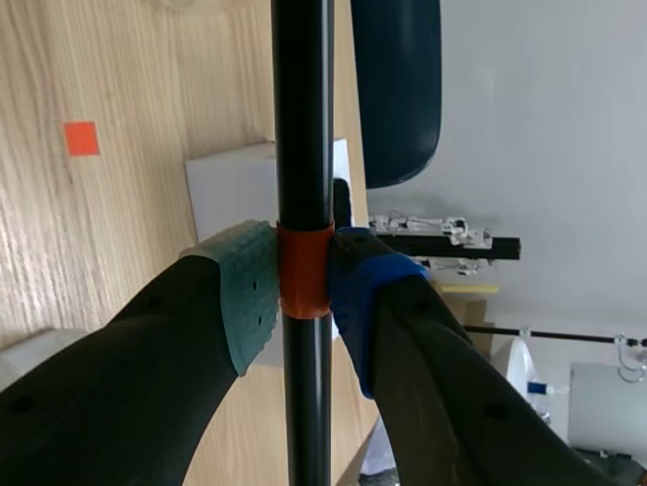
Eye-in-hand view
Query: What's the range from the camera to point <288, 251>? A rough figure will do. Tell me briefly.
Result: 122 mm, roughly.
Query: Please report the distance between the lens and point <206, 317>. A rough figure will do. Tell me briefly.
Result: It's 94 mm away.
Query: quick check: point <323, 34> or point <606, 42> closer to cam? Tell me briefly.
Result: Point <323, 34> is closer to the camera.
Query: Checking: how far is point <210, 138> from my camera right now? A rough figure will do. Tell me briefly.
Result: The depth is 396 mm.
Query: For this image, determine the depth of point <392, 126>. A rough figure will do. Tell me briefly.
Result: The depth is 669 mm.
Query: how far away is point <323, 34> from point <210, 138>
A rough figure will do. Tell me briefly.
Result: Estimated: 308 mm.
